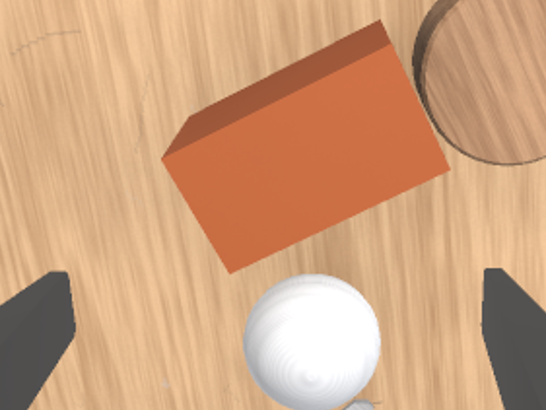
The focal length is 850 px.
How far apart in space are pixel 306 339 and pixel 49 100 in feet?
0.301

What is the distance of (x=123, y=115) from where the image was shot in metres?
0.230

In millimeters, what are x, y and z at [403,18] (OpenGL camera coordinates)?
(33, 47, -217)

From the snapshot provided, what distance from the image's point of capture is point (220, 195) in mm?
192

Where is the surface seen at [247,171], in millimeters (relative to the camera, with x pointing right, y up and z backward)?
(-5, 7, -190)

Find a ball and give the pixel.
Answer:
[311,342]

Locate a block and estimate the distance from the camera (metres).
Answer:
(304, 148), 0.187 metres

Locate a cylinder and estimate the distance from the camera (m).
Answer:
(510,67), 0.195 m

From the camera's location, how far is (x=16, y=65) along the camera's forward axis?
22.7 cm

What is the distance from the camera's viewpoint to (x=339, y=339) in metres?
0.211

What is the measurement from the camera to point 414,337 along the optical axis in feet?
0.808

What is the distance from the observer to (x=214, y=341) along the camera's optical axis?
0.250 meters

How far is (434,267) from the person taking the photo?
9.39 inches

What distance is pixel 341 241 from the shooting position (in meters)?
0.238
